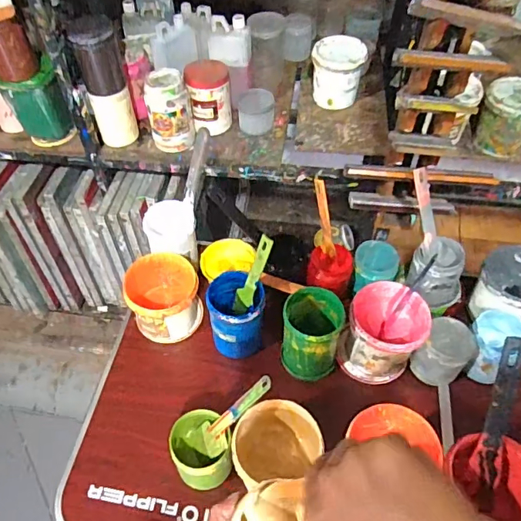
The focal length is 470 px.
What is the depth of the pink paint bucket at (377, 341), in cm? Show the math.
Edge pixels: (384, 281), (384, 384)
True size ≈ 18.1 cm
Size in the image = 384 - 281 = 103 px
Distance = focal length * true size / size in the image = 470 * 18.1 / 103 = 82.6 cm
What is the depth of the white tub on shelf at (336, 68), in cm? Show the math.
Edge pixels: (338, 34), (338, 110)
True size ≈ 19.1 cm
Size in the image = 110 - 34 = 76 px
Distance = focal length * true size / size in the image = 470 * 19.1 / 76 = 118.1 cm
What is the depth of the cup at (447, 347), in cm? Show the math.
Edge pixels: (463, 323), (426, 384)
True size ≈ 12.2 cm
Size in the image = sqrt((463 - 426)^2 + (384 - 323)^2) = 71 px
Distance = focal length * true size / size in the image = 470 * 12.2 / 71 = 80.8 cm
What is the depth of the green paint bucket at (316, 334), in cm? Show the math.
Edge pixels: (315, 287), (311, 381)
True size ≈ 16.5 cm
Size in the image = sqrt((315 - 311)^2 + (381 - 287)^2) = 94 px
Distance = focal length * true size / size in the image = 470 * 16.5 / 94 = 82.5 cm
